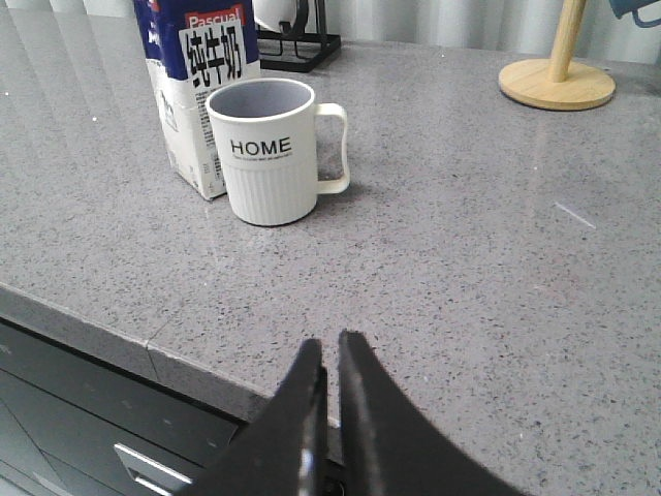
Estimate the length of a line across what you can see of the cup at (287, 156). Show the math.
Physical span ≈ 11.0 cm
Endpoints: (268, 78), (302, 216)
Apparent span = √((302 − 268)² + (216 − 78)²) = 142 px
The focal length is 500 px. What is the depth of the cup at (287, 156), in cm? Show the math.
Depth = focal length × physical span ÷ apparent span = 500 × 11.0 ÷ 142 = 38.7 cm
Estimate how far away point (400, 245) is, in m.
0.377
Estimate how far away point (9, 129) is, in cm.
62.3
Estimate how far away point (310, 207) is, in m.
0.412
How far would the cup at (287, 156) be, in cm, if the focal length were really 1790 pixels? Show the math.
Depth = focal length × physical span ÷ apparent span = 1790 × 11.0 ÷ 142 = 138.7 cm
